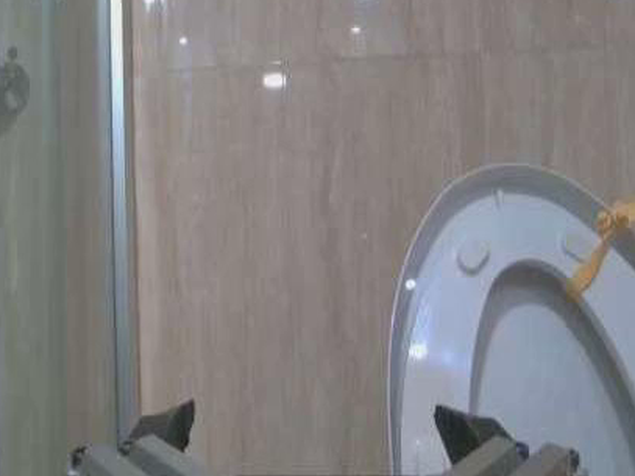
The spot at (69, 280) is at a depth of 0.71 meters.
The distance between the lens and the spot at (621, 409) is 0.61 meters.
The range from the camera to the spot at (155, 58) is 0.95 meters.
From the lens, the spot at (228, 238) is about 0.92 meters away.
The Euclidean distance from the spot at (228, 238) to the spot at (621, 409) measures 0.62 meters.
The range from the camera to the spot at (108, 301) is 0.85 meters.
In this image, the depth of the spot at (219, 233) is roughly 0.92 meters.
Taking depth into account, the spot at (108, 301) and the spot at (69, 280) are 0.14 meters apart.
